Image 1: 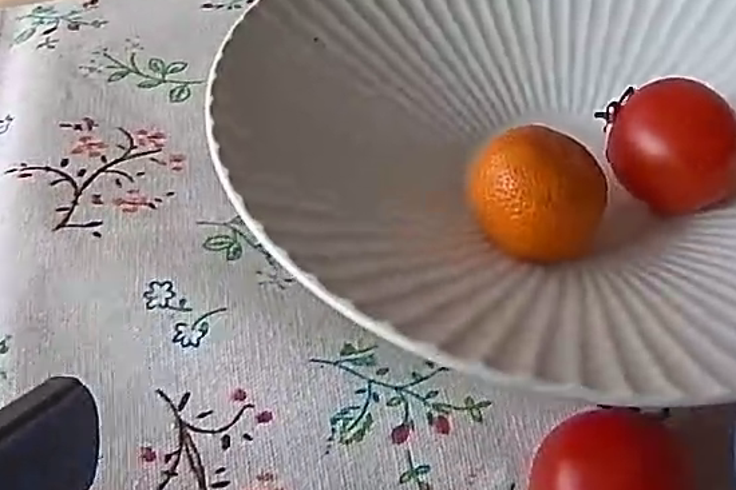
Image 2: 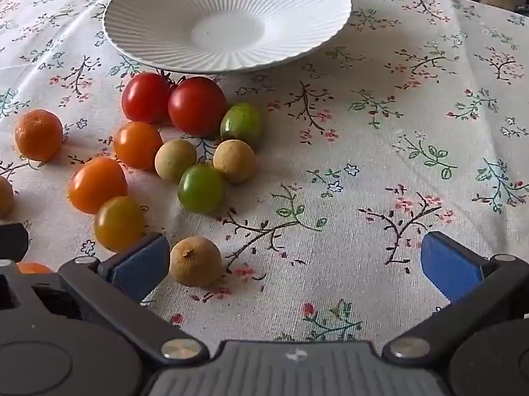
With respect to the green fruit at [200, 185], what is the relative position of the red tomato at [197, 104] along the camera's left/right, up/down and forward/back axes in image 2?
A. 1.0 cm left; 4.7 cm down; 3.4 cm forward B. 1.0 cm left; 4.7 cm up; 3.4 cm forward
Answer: B
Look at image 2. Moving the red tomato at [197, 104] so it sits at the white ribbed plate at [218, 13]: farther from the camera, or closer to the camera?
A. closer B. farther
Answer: B
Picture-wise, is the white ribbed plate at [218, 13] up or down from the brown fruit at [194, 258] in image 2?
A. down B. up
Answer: B
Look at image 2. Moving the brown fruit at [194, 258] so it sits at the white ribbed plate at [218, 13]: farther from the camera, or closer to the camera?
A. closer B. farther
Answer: B
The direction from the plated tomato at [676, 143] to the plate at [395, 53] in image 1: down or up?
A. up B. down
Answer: A
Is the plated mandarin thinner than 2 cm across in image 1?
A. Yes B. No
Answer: B
